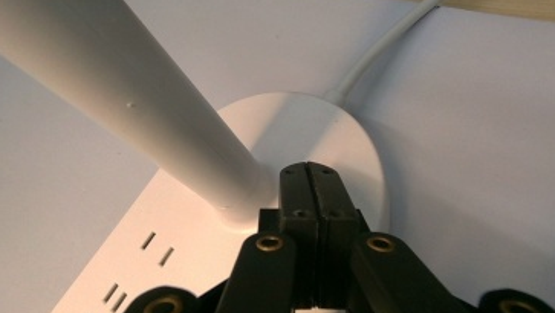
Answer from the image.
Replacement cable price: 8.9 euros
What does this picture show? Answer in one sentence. A black gripper is held over a white round base with a thick pale post, beside a white slotted object that looks like a power strip and a white cable on a pale surface.
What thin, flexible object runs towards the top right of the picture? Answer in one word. Cable
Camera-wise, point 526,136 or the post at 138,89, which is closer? The post at 138,89.
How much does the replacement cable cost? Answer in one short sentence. The replacement cable costs 8.9 euros.
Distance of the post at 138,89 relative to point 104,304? 10.2 cm.
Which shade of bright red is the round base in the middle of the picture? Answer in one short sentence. The round base is white, not red.
